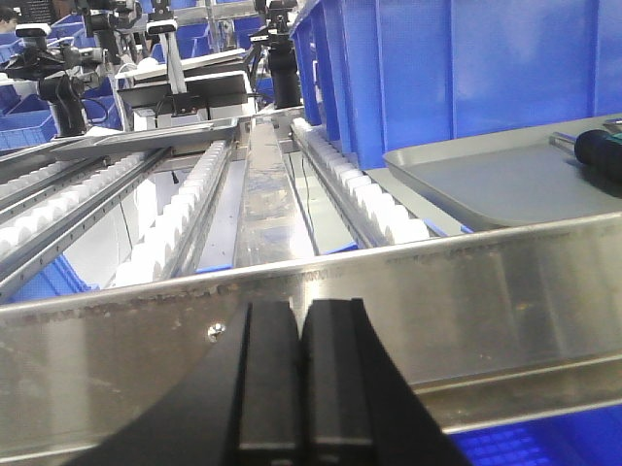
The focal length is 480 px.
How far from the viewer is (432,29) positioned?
0.426 metres

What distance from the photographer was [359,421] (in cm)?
7.1

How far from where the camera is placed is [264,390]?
0.264 ft

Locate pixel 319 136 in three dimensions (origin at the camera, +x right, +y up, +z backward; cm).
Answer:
(2.8, 12.0, -74.2)

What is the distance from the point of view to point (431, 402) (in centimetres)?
20.6

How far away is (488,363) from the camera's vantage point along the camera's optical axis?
207mm

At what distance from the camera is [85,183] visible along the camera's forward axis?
24.67 inches

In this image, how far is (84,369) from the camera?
19.8cm

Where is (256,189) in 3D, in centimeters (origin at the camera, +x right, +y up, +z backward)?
(-3.4, 1.8, -36.1)

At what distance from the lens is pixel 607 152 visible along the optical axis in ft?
1.051

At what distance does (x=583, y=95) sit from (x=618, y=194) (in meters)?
0.188

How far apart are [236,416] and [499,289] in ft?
0.528

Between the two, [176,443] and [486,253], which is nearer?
[176,443]

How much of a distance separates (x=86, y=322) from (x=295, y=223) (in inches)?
5.61

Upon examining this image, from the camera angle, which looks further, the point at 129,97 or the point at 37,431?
the point at 129,97

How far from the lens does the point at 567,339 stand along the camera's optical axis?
20.8 cm

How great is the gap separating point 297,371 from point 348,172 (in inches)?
15.45

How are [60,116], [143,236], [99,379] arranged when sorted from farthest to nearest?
1. [60,116]
2. [143,236]
3. [99,379]

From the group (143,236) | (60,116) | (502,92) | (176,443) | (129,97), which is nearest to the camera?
(176,443)

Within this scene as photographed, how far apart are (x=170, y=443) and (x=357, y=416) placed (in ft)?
0.089

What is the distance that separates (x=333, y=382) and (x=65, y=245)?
0.486 m

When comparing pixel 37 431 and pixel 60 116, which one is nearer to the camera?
pixel 37 431

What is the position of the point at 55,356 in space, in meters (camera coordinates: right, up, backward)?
(-0.101, -0.059, -0.198)
